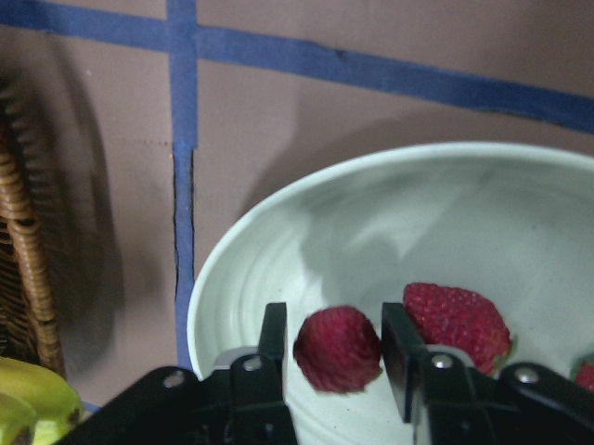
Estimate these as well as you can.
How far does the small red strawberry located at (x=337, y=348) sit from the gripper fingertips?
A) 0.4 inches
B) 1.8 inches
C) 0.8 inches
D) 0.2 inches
C) 0.8 inches

